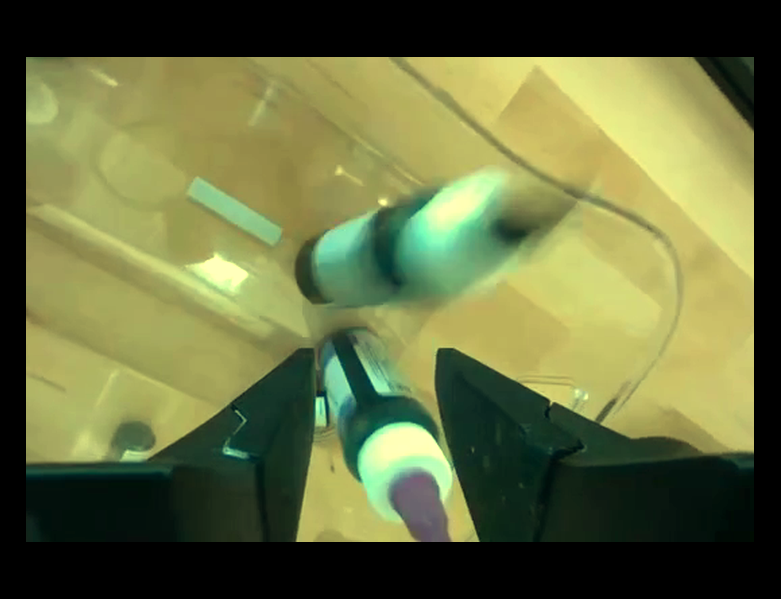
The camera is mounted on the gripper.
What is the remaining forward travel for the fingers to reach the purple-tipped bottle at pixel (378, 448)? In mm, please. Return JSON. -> {"answer_mm": 13}
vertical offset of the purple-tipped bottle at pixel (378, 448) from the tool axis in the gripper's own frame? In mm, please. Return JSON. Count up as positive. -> {"up_mm": -33}
